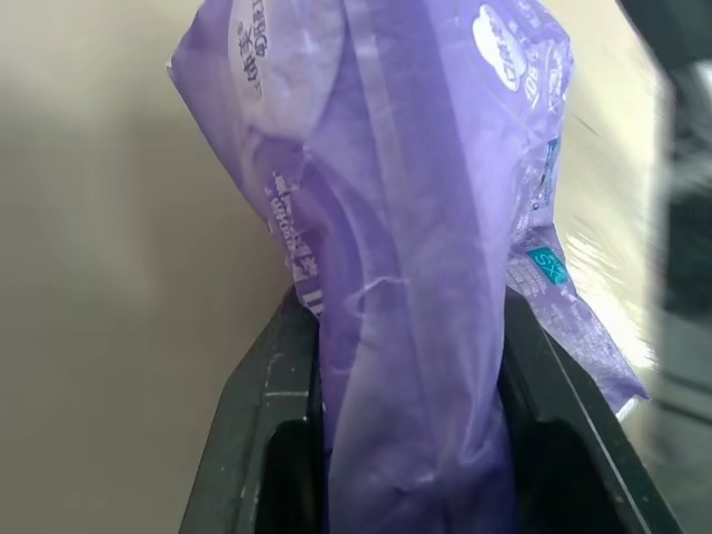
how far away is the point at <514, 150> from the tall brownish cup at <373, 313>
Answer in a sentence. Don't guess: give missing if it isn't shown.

missing

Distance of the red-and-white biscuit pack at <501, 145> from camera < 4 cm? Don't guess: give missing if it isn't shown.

missing

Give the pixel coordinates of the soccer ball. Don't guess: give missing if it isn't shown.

missing

